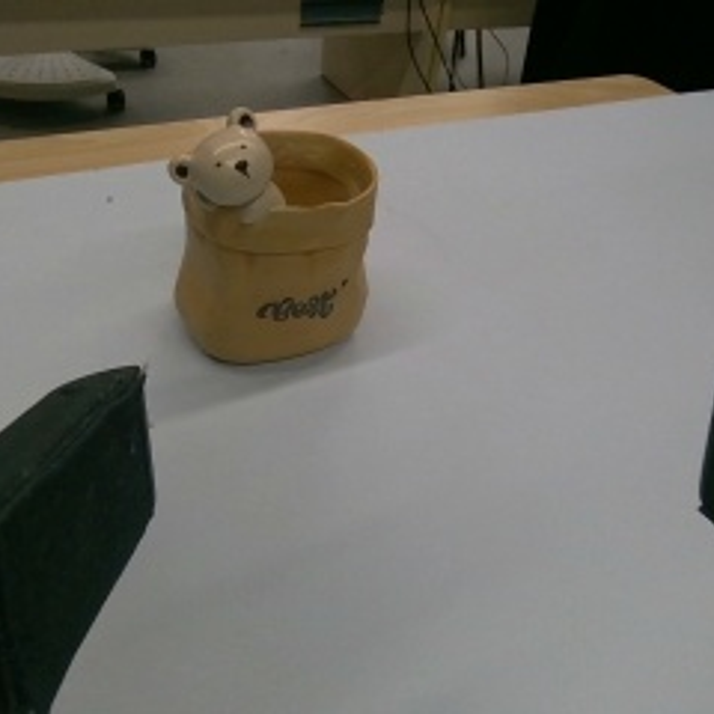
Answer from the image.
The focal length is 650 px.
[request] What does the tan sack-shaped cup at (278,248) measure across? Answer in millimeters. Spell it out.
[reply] Seventy-two millimetres
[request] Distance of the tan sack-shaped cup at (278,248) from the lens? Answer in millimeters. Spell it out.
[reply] Two hundred forty-two millimetres
